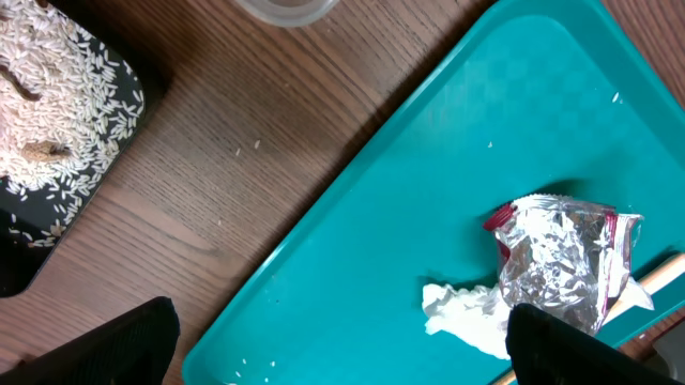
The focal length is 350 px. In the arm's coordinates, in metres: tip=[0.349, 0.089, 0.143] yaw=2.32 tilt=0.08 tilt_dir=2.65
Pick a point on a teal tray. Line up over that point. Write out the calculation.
Teal tray: at (515, 126)
Spot straight below the gripper: (326, 149)
Error right in the picture ≈ 0.124 m
Error up in the picture ≈ 0.016 m
Picture right, in the arm's axes = (cos(yaw), sin(yaw)) = (cos(2.32), sin(2.32)) = (-0.681, 0.732)
Picture up, in the arm's axes = (-sin(yaw), cos(yaw)) = (-0.732, -0.681)
Move = error right × picture right + error up × picture up = 0.124 × (-0.681, 0.732) + 0.016 × (-0.732, -0.681) = (-0.096, 0.080) m
Goal = tip + move = (0.349, 0.089) + (-0.096, 0.080) = (0.253, 0.169) m
Length of the move = √((-0.096)² + 0.080²) = 0.125 m
Lined up before moving (within 0.02 m)? 0.125 ≥ 0.02, so no
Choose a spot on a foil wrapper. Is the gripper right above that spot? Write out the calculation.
Foil wrapper: at (562, 235)
Spot straight below the gripper: (326, 149)
Error right in the picture ≈ 0.156 m
Error up in the picture ≈ -0.051 m
Picture right, in the arm's axes = (cos(yaw), sin(yaw)) = (cos(2.32), sin(2.32)) = (-0.681, 0.732)
Picture up, in the arm's axes = (-sin(yaw), cos(yaw)) = (-0.732, -0.681)
Move = error right × picture right + error up × picture up = 0.156 × (-0.681, 0.732) + (-0.051) × (-0.732, -0.681) = (-0.069, 0.149) m
Goal = tip + move = (0.349, 0.089) + (-0.069, 0.149) = (0.280, 0.238) m
Length of the move = √((-0.069)² + 0.149²) = 0.164 m
Lined up (within 0.02 m)? 0.164 ≥ 0.02, so no
